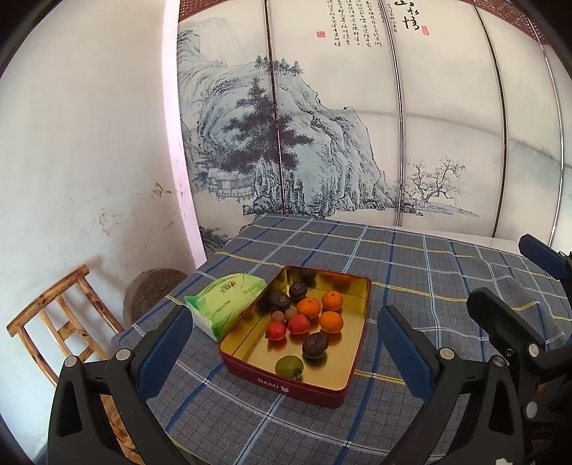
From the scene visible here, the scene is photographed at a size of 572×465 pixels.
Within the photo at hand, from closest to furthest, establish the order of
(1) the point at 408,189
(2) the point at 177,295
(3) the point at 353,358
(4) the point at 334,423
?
1. (4) the point at 334,423
2. (3) the point at 353,358
3. (2) the point at 177,295
4. (1) the point at 408,189

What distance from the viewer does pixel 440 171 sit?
0.681 metres

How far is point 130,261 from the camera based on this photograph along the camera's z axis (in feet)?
2.701

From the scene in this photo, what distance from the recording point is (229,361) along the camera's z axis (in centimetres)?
25.4

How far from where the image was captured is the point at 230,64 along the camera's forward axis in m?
0.702

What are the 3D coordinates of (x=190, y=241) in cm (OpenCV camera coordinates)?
(-54.2, -1.1, 119.1)

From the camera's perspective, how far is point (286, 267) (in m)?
0.443

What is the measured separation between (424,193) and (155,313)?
3.203 feet

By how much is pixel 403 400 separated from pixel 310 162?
2.723 ft

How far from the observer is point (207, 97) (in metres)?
0.797

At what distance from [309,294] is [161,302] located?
1.071ft

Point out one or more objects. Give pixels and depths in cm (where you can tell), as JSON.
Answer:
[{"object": "tablecloth", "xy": [429, 271], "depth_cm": 45.5}, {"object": "green tissue pack", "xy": [225, 304], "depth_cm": 33.8}, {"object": "green fruit", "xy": [289, 366], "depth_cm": 25.1}, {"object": "wooden stool", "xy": [69, 316]}, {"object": "red tin", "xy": [250, 343], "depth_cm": 32.6}, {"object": "painted folding screen", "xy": [357, 142], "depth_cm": 75.6}]

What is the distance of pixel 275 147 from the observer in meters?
0.844

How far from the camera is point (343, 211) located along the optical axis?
895 millimetres

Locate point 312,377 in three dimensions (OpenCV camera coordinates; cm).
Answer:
(3.9, 18.6, 26.4)

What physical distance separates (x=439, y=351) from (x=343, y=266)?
0.463m

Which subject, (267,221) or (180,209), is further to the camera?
(180,209)

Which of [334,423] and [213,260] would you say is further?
[213,260]
